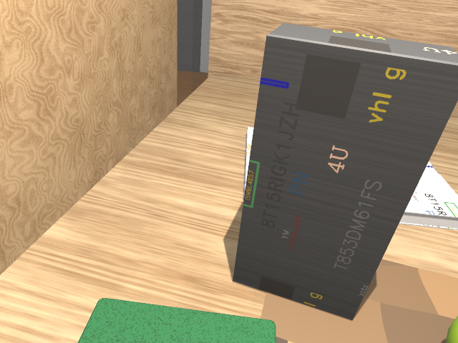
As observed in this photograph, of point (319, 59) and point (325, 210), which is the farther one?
point (325, 210)

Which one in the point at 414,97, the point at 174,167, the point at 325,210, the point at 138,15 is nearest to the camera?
the point at 414,97

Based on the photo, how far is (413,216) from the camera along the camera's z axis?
31.9 cm

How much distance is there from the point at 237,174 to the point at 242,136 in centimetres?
9.3

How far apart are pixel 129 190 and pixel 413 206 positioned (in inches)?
10.84

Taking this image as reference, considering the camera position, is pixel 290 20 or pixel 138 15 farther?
pixel 290 20

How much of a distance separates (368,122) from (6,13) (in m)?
0.32

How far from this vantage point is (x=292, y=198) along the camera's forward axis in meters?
0.19

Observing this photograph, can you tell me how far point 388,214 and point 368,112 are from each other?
5.9cm

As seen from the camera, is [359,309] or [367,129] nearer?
[367,129]

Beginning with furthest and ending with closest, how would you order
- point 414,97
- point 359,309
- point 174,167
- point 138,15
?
point 138,15
point 174,167
point 359,309
point 414,97

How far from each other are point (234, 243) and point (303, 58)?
0.567 ft

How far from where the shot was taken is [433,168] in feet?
1.27

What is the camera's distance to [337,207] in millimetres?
188

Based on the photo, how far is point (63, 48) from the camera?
374 millimetres

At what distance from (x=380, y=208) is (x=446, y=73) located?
2.88 inches

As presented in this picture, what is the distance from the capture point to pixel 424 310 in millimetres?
241

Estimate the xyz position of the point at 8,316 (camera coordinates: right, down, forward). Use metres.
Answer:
(-0.139, 0.092, 0.212)

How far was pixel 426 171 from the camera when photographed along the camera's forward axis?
1.252 feet

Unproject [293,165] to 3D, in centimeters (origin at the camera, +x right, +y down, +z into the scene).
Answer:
(3.5, -0.3, 18.3)

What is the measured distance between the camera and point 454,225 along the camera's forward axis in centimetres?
32.1

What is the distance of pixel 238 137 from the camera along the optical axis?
446mm

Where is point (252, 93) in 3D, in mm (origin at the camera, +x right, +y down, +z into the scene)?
(41, -138, 593)
